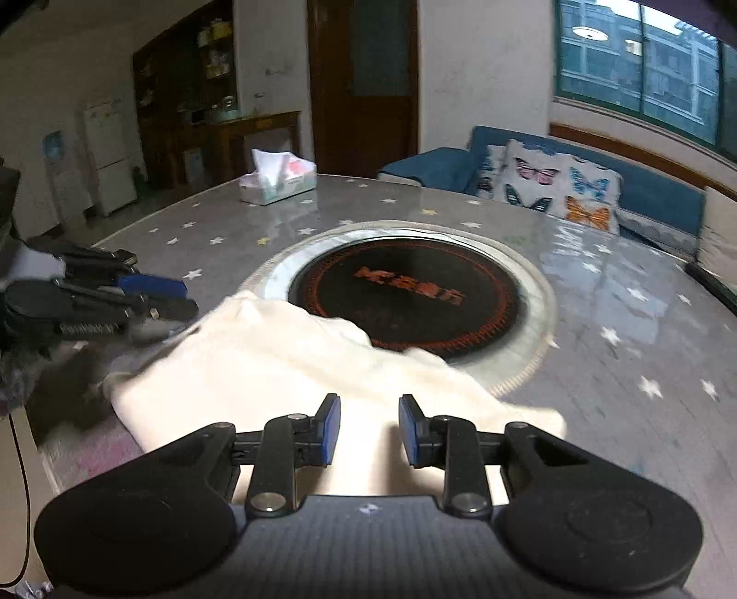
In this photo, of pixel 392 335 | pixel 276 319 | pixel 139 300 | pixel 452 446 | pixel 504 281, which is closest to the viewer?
pixel 452 446

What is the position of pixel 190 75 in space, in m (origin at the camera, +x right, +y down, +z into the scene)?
(-1.960, -2.703, 2.685)

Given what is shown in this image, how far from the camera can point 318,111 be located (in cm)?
216.9

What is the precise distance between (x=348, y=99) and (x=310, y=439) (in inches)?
106.86

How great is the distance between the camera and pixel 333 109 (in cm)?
223.4

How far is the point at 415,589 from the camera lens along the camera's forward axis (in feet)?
0.118

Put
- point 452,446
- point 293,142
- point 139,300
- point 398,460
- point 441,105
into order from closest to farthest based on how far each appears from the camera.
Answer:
1. point 452,446
2. point 398,460
3. point 139,300
4. point 441,105
5. point 293,142

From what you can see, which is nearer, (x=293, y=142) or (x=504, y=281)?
(x=504, y=281)

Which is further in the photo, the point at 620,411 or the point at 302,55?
the point at 302,55

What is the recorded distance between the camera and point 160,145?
3.363 metres

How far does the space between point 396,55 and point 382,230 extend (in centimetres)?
225.5

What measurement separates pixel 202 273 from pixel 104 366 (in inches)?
6.56

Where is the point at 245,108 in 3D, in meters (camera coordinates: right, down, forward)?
(-1.061, -1.828, 2.409)

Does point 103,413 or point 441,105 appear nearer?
point 103,413

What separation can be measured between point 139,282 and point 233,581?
24.1 cm

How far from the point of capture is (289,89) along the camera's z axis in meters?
2.150

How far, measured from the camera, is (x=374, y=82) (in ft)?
6.815

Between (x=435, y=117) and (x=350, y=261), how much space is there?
1.895 m

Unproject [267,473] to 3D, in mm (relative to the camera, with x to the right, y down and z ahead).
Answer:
(-22, 33, 66)

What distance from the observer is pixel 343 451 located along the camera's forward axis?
169mm

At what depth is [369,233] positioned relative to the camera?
452 mm

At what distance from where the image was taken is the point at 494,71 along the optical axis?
4.826 feet

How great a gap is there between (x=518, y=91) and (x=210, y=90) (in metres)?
2.942
